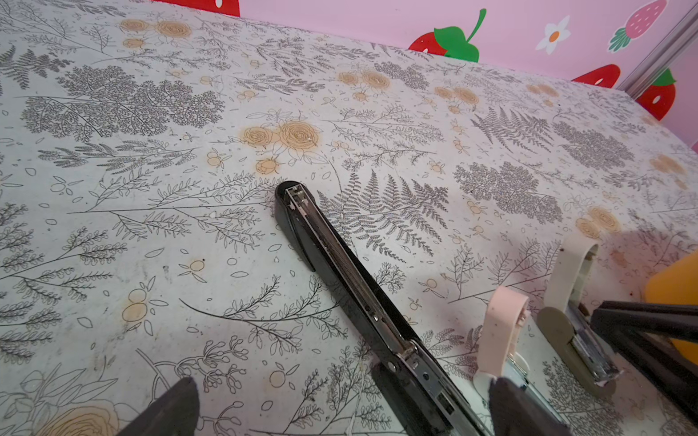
**From where the camera sits, does the point at [557, 126] lie nearer than the point at [41, 79]?**
No.

**How far does the camera sit from the point at [440, 222]? Tell me briefly.**
It's 0.287 m away.

**Any idea how far the point at [440, 222] is from the point at [656, 166]? Tell me briefly.**
I get 0.453 m.

**Am I right that the point at [506, 180] is closer to the camera than the point at [661, 367], or not?**
No.

**I want to know how far the point at [241, 404] is from the camera. Tell me briefly.**
Estimated at 0.166 m.

